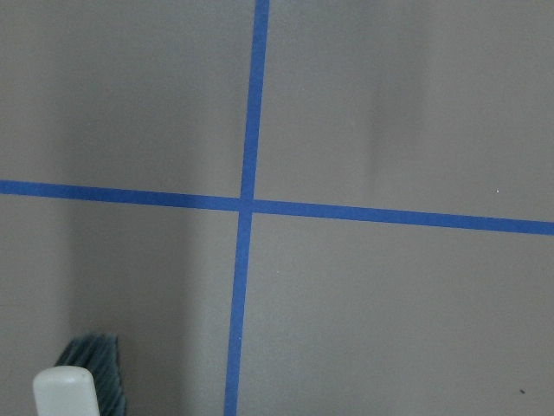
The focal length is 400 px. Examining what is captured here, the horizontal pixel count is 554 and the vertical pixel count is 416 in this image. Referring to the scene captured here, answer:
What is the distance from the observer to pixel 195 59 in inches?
11.28

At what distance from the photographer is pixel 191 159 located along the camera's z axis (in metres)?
0.294

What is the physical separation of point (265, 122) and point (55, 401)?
0.229 metres

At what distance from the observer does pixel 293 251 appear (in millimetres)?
304

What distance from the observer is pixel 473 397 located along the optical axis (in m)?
0.321

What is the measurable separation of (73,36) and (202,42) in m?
0.091

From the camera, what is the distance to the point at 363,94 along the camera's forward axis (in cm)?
29.2

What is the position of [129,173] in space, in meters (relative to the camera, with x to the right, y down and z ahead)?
(-0.109, -0.024, 0.294)

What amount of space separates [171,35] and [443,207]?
236 mm

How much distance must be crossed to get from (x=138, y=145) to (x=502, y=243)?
284 mm

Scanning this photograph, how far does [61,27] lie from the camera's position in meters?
0.282

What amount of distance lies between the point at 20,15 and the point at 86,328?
23.3cm

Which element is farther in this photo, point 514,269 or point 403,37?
point 514,269

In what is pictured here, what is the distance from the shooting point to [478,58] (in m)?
0.291

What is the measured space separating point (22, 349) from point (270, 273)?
0.660ft

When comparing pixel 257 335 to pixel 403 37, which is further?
pixel 257 335

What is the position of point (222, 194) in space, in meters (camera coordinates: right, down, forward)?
(-0.042, -0.009, 0.298)

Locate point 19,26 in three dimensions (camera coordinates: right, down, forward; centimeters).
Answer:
(-18.3, -12.7, 28.1)

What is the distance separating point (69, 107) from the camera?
288 mm

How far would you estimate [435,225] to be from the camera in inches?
11.98
